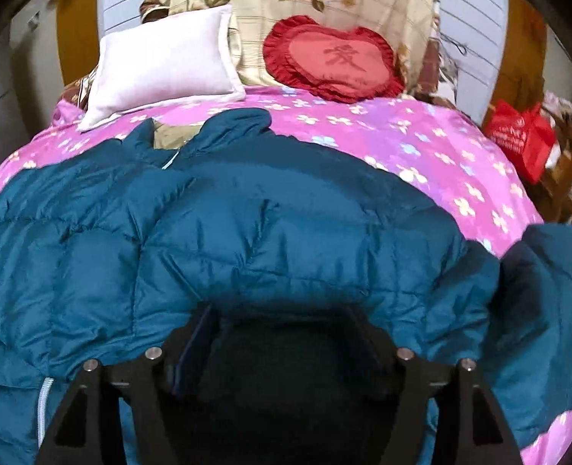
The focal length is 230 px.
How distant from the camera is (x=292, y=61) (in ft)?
1.831

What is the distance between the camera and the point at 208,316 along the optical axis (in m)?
0.094

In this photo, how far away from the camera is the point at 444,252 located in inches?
5.46

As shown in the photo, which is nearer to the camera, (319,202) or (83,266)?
(83,266)

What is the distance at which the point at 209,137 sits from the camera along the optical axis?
0.206m

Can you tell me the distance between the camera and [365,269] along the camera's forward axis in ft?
0.362

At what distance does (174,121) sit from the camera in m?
0.343

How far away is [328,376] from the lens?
0.285 feet

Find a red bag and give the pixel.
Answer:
(521, 135)

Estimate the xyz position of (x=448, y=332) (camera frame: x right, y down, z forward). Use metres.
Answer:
(0.091, 0.054, 0.098)

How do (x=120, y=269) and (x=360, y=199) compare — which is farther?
(x=360, y=199)

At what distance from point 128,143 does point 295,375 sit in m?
0.288

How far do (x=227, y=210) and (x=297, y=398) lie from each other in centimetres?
10.0

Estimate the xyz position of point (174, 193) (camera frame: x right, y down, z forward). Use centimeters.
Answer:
(-7.1, -2.6, 13.6)

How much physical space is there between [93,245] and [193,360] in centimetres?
9.2

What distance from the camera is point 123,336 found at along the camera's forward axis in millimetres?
84

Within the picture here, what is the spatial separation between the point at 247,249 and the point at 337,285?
4.6 cm

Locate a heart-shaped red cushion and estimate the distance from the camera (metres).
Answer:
(332, 58), 0.540 metres
